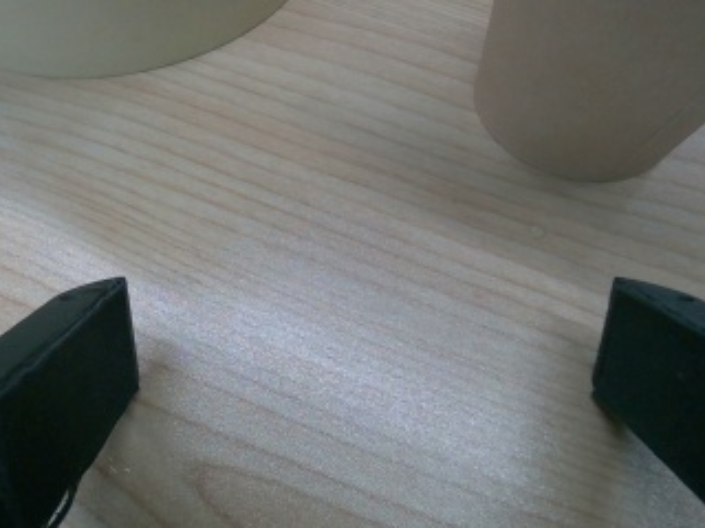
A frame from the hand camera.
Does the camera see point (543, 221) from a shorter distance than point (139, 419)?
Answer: No
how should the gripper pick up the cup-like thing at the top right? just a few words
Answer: grip its sides gently
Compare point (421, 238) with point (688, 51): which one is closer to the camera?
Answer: Point (688, 51)
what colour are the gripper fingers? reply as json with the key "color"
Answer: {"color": "black"}
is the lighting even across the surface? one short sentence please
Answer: no, there's a bright sheen in the middle and lower part while other areas are dimmer.
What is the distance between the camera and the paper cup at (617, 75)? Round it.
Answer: 4 inches
